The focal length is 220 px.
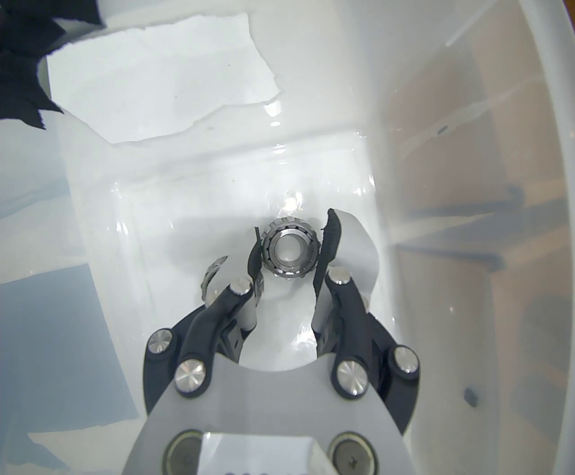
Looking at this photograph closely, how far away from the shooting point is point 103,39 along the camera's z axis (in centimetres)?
4.9

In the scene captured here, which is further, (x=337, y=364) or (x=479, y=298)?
(x=479, y=298)

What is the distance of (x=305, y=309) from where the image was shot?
0.145 m

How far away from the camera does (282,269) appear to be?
0.128 metres

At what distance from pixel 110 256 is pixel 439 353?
0.691 ft

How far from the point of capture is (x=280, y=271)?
0.128 meters

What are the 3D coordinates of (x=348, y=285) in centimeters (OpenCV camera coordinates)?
(2.7, 2.1, 8.4)

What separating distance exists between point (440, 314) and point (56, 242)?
0.241 m

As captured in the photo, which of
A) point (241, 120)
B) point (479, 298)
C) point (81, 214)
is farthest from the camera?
point (81, 214)

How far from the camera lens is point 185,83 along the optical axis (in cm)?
7.2

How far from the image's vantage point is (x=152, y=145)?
11.2 cm

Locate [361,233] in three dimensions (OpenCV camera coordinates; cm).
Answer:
(3.9, 0.1, 10.2)

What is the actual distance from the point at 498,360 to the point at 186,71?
0.156m

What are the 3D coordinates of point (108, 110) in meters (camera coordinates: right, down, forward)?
(-0.063, -0.045, 0.076)

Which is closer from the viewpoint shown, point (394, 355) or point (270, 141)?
point (394, 355)

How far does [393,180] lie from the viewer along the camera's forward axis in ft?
0.417

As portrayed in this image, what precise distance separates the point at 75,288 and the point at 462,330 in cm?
23.0

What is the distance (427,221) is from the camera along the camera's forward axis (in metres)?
0.105

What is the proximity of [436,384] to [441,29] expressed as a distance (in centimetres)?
17.4

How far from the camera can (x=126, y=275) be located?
14.1 centimetres

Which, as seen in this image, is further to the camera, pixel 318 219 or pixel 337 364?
pixel 318 219

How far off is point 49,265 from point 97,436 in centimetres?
13.5

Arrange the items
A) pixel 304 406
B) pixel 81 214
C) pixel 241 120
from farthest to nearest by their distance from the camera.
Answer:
pixel 81 214, pixel 241 120, pixel 304 406
